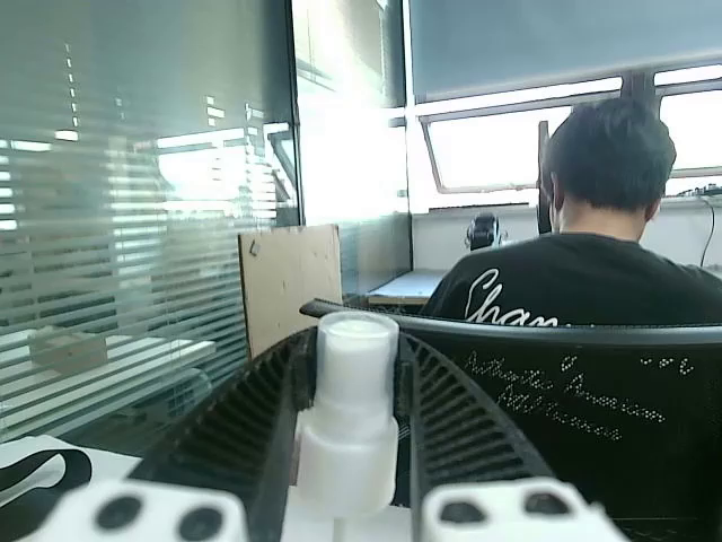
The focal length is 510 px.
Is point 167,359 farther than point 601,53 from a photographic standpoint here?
No

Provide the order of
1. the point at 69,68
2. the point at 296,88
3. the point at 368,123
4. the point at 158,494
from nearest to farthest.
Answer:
the point at 158,494 < the point at 69,68 < the point at 296,88 < the point at 368,123

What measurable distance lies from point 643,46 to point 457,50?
81.4 centimetres

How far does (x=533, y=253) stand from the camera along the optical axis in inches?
32.86

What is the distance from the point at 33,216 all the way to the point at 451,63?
6.985 feet

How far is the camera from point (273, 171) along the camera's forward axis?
1.501m

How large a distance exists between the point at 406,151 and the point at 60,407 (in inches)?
82.87

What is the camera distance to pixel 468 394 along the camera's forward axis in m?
0.108

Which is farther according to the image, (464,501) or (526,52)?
(526,52)

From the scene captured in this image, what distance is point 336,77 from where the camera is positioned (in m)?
1.873

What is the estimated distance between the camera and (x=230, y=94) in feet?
4.329

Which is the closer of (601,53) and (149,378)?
(149,378)

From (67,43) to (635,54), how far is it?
7.232 ft

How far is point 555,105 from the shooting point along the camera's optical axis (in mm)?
2404

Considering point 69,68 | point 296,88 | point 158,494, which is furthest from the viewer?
point 296,88

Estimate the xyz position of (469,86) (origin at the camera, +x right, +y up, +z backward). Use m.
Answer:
(0.487, 0.906, -2.499)

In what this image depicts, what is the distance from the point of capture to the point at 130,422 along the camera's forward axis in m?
1.036

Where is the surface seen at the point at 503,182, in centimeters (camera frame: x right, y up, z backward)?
(67.2, 44.9, -257.0)

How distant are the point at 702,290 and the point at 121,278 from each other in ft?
3.314

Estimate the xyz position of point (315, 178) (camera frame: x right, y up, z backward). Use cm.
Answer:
(-18.8, 31.4, -172.9)

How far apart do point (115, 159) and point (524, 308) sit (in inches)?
32.16

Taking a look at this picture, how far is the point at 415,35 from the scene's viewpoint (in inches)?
100.01

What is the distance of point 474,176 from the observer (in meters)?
2.623
